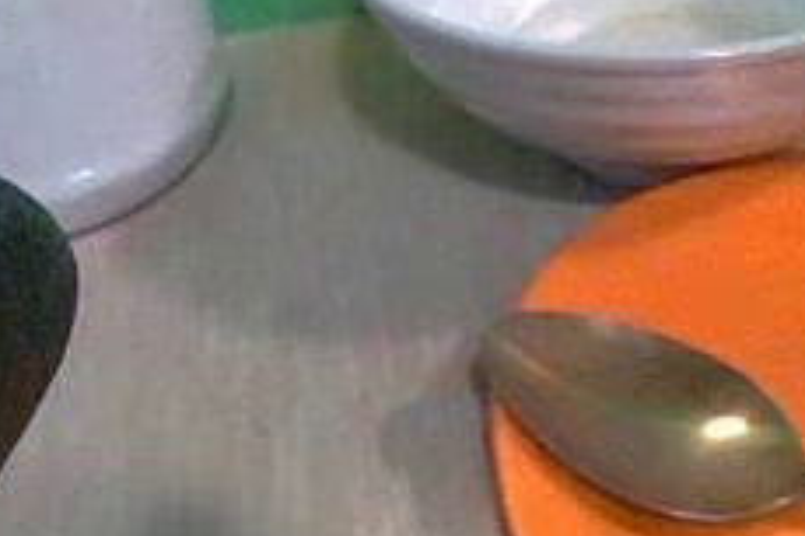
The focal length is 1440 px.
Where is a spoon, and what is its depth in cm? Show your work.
Position in the image: (670, 429)
Opposite edges: (695, 521), (754, 386)
Apparent size = √((754 - 695)² + (521 - 386)²) = 147 px
True size ≈ 2.6 cm
Distance from the camera = focal length × true size / apparent size = 1440 × 2.6 / 147 = 25.5 cm
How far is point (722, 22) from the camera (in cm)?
38.0
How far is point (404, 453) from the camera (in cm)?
28.2
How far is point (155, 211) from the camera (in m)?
0.366
